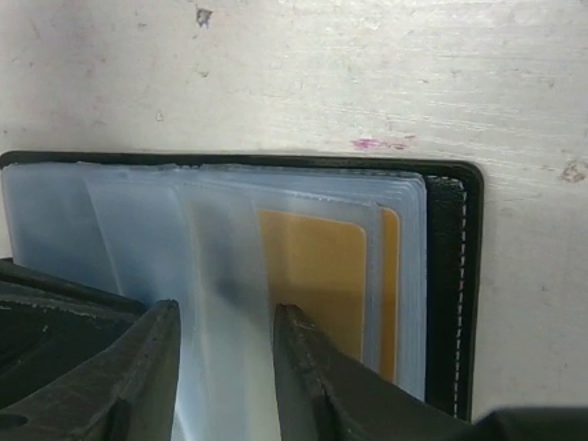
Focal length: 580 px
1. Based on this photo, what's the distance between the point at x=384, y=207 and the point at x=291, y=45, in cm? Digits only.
4.5
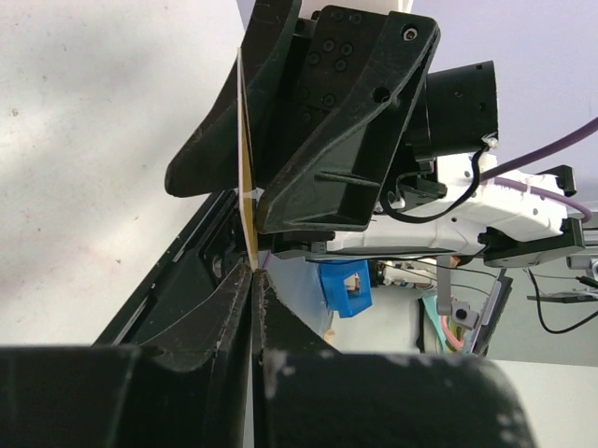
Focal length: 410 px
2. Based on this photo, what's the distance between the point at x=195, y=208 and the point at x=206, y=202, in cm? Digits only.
3.1
